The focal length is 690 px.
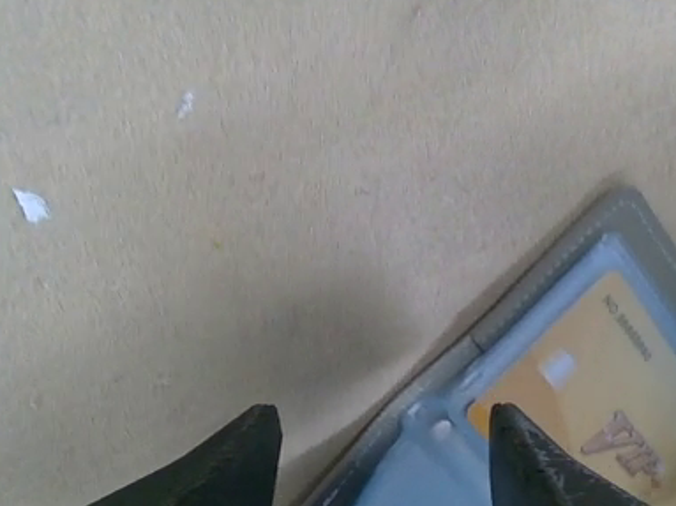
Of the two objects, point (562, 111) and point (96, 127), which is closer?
point (96, 127)

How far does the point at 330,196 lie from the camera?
0.161 m

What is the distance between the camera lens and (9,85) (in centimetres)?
14.2

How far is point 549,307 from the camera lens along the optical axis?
7.06 inches

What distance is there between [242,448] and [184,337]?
0.053 m

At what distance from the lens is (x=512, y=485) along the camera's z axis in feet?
0.338

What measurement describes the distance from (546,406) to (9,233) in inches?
5.45

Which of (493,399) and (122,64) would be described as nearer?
(122,64)

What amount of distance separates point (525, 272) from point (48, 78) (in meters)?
0.116

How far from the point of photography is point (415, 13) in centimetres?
15.5

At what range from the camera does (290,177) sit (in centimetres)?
15.8

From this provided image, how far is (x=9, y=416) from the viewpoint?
156 millimetres

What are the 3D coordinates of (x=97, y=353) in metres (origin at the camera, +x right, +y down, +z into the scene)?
(-0.052, 0.022, 0.157)

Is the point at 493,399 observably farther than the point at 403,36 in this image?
Yes

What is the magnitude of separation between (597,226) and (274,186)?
86 millimetres

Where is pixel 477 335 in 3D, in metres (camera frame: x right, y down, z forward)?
(0.037, 0.022, 0.177)

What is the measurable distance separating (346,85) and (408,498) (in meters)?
0.106

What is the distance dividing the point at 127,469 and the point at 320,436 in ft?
0.151

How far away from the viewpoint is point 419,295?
17.1cm

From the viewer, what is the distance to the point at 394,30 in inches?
6.12

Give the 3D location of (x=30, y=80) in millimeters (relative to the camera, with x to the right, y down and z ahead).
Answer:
(-59, -33, 143)
